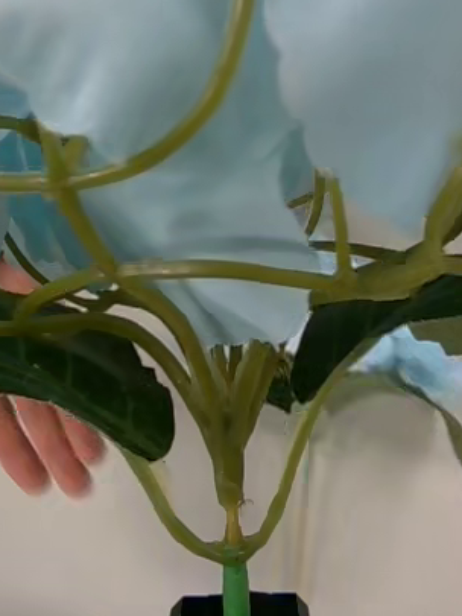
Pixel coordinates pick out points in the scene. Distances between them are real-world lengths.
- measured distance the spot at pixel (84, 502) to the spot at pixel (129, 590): 2.9 inches
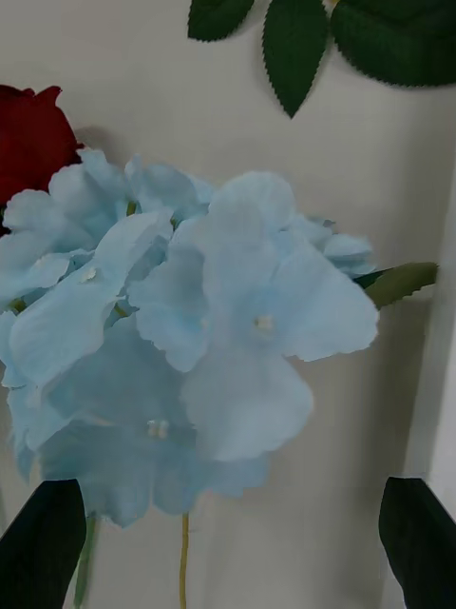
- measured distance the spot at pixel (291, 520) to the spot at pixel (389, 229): 6.1 inches
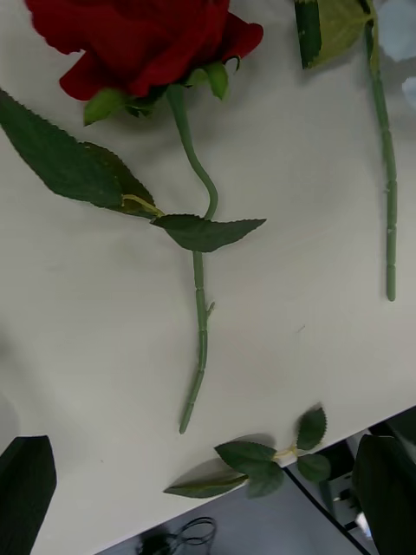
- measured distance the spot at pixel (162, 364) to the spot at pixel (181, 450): 3.7 inches
